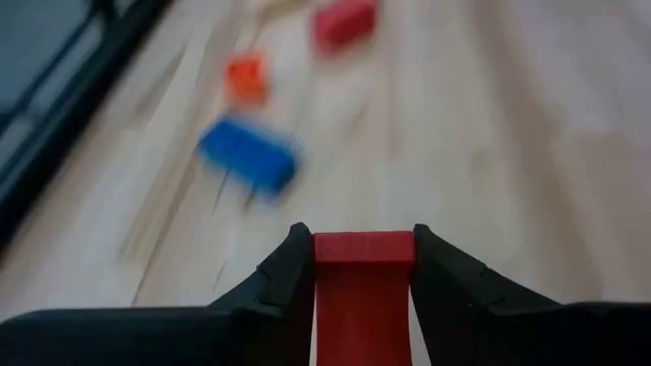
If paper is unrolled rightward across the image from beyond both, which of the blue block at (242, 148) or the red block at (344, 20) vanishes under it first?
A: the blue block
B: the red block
A
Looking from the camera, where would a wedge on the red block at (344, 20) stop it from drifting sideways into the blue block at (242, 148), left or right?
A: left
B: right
A
